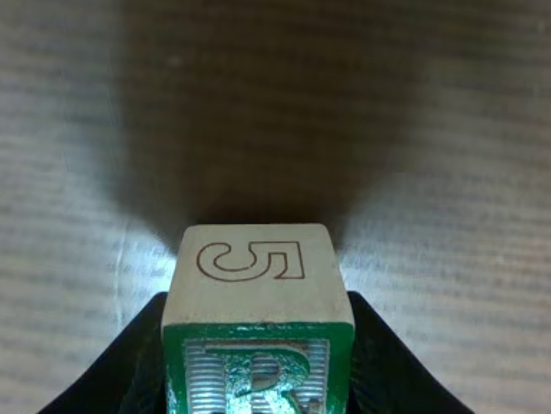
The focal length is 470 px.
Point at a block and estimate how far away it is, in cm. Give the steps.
Pixel: (256, 314)
Opposite edges: (162, 319), (352, 319)
Apparent span = 352 − 162 = 190 px
Physical span ≈ 3.0 cm
Depth = focal length × physical span / apparent span = 470 × 3.0 / 190 = 7.4 cm
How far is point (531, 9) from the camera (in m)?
0.087
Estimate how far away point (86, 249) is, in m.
0.108
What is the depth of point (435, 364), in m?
0.119
